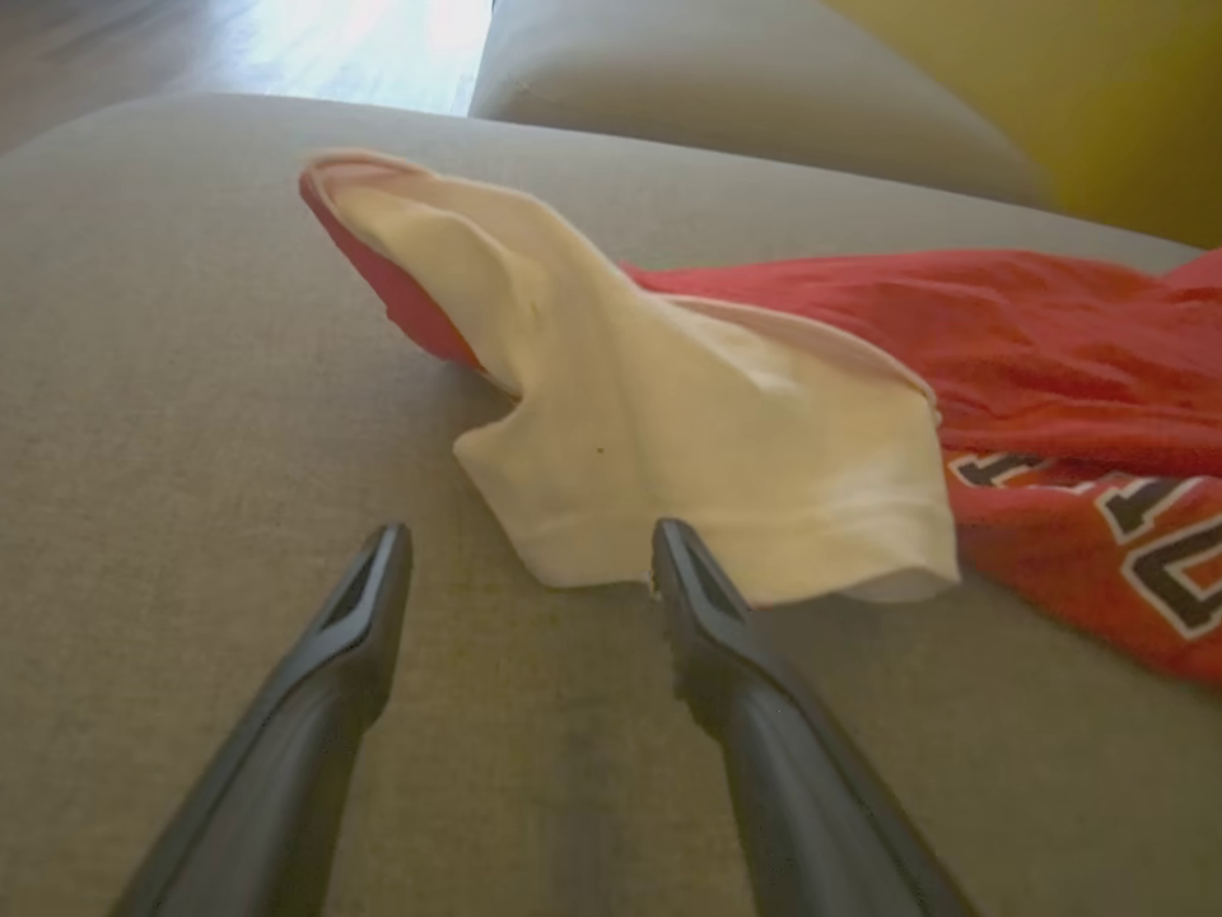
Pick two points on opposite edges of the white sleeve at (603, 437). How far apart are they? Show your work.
Physical span ~ 6.5 cm
Edges: (541, 581), (665, 296)
Apparent span = sqrt((665 - 541)**2 + (581 - 296)**2) = 311 px
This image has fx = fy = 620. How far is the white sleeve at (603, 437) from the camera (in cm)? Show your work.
Depth = focal length * physical span / apparent span = 620 * 6.5 / 311 = 13.0 cm
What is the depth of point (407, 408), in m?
0.17
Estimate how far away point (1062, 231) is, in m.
0.34
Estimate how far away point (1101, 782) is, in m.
0.13
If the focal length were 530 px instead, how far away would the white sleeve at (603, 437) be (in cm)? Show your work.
Depth = focal length * physical span / apparent span = 530 * 6.5 / 311 = 11.1 cm
